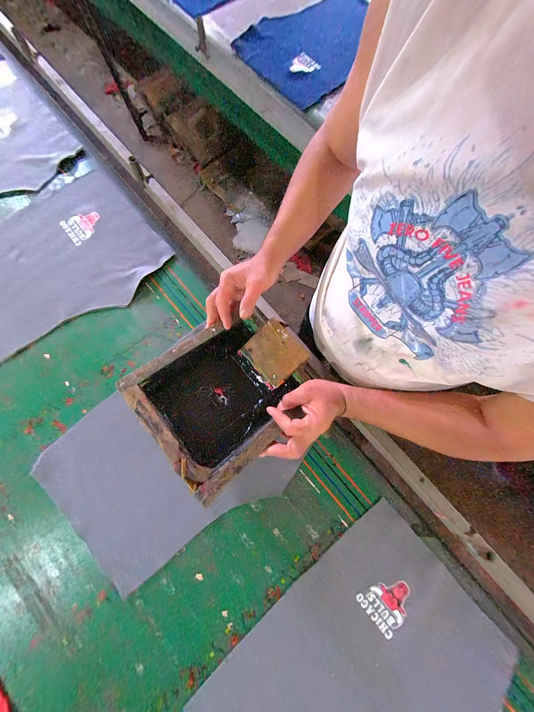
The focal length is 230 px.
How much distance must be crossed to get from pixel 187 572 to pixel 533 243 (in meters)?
0.631

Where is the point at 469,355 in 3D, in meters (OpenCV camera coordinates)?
(0.214, -0.001, 0.238)

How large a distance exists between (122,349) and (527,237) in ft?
1.984

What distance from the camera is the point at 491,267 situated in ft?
0.624

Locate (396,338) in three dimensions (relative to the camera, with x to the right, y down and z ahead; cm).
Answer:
(18.1, -2.5, 31.4)

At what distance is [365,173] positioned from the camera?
24.0 centimetres

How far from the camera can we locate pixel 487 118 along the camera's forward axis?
0.155 metres

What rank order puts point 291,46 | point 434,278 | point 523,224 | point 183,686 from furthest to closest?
point 291,46 > point 183,686 > point 434,278 > point 523,224

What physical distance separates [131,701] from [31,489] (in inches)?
15.07

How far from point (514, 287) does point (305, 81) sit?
0.936m

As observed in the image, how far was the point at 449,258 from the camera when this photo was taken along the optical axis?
0.213 metres

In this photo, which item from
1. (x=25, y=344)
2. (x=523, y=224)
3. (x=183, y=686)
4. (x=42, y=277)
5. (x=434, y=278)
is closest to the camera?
(x=523, y=224)

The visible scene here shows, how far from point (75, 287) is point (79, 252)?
0.303 feet

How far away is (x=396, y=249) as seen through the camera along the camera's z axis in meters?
0.247

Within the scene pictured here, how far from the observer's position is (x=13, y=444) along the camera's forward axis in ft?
1.461

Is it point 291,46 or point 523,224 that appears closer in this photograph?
point 523,224

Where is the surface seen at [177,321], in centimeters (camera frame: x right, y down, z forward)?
(-20.1, -7.8, 50.5)

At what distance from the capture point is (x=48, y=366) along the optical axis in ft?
1.557

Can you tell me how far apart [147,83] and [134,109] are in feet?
0.738

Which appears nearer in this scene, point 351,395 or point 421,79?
point 421,79

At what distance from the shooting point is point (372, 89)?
20.8cm

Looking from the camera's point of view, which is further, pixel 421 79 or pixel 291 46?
pixel 291 46

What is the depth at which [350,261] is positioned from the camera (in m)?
0.323
